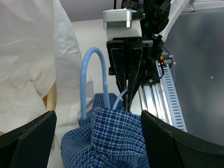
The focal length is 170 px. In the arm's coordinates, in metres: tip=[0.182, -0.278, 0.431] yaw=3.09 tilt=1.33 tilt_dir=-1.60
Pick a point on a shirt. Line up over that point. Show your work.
Shirt: at (115, 154)
Where the gripper would land: (99, 126)
Error right in the image: about 0.015 m
Error up in the image: about -0.027 m
Image right, in the arm's axes = (cos(yaw), sin(yaw)) = (cos(3.09), sin(3.09)) = (-0.999, 0.052)
Image up, in the arm's axes = (-sin(yaw), cos(yaw)) = (-0.052, -0.999)
Move = error right * image right + error up * image up = 0.015 * (-0.999, 0.052) + (-0.027) * (-0.052, -0.999) = (-0.014, 0.028) m
Target = tip + move = (0.182, -0.278) + (-0.014, 0.028) = (0.168, -0.250) m
Length of the move = sqrt((-0.014)^2 + 0.028^2) = 0.031 m
Lined up before the move (within 0.02 m)? 0.031 >= 0.02, so no
